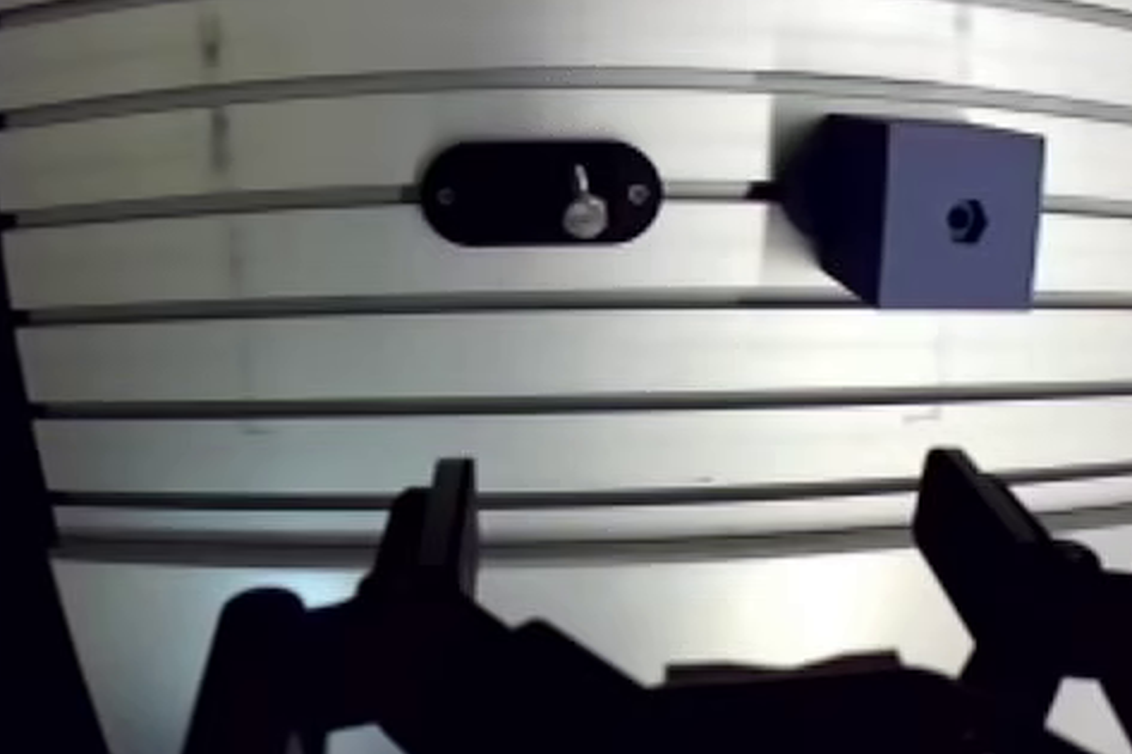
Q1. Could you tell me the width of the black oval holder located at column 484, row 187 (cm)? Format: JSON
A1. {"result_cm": 4.6}

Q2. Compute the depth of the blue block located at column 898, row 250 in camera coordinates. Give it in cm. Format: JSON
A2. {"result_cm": 34.0}

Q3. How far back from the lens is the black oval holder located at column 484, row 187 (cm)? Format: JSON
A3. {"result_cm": 38.9}

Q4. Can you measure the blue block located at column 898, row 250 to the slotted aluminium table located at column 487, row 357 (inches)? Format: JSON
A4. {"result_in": 7.5}

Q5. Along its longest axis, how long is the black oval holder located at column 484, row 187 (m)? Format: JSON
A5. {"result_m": 0.107}

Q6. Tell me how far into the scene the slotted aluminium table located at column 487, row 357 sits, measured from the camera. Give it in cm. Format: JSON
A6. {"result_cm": 42.4}

